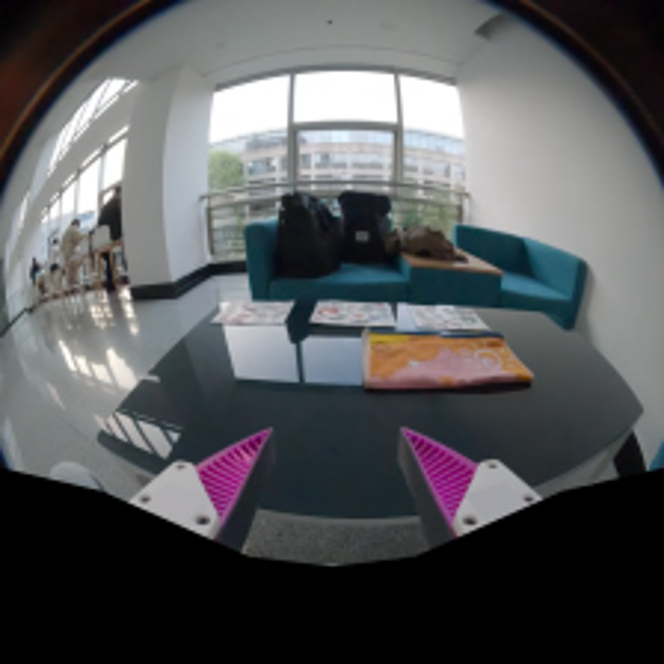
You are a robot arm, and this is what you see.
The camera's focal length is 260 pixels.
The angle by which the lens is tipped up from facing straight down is 62°.
